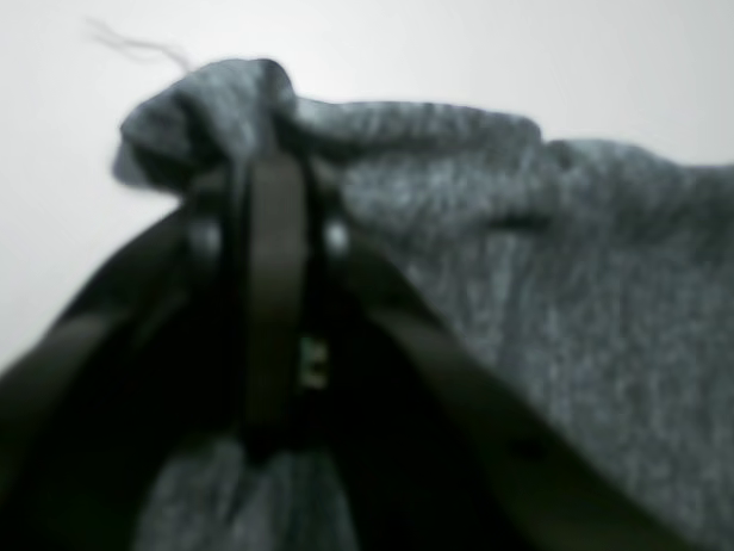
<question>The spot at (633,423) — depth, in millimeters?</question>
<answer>152 mm.</answer>
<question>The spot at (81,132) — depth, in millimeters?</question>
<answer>129 mm.</answer>
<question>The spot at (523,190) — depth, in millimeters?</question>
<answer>145 mm.</answer>
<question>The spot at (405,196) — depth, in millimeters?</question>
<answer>138 mm.</answer>
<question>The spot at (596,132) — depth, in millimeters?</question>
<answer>171 mm.</answer>
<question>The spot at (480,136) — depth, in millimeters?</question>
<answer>144 mm.</answer>
